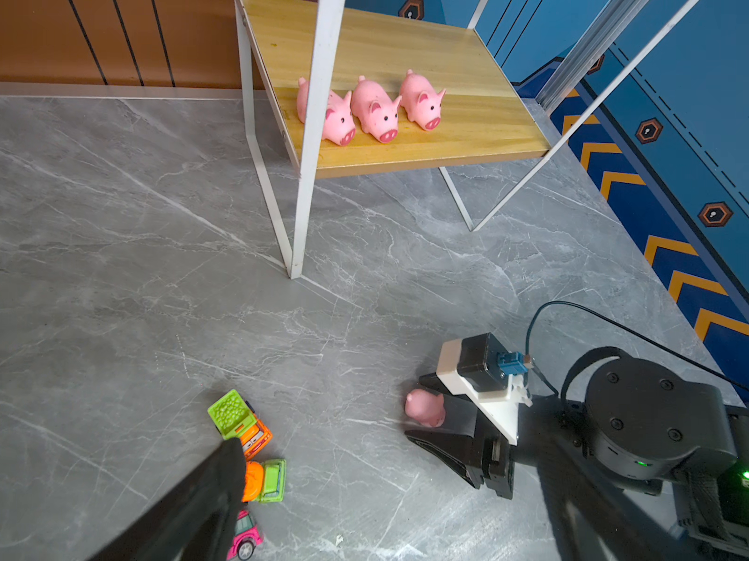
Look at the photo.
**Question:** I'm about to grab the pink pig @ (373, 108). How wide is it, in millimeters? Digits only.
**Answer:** 41

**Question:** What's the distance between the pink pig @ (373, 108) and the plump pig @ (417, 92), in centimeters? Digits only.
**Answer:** 5.5

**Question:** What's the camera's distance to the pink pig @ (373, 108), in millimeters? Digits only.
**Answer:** 246

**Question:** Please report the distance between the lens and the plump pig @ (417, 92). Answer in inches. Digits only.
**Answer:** 10.9

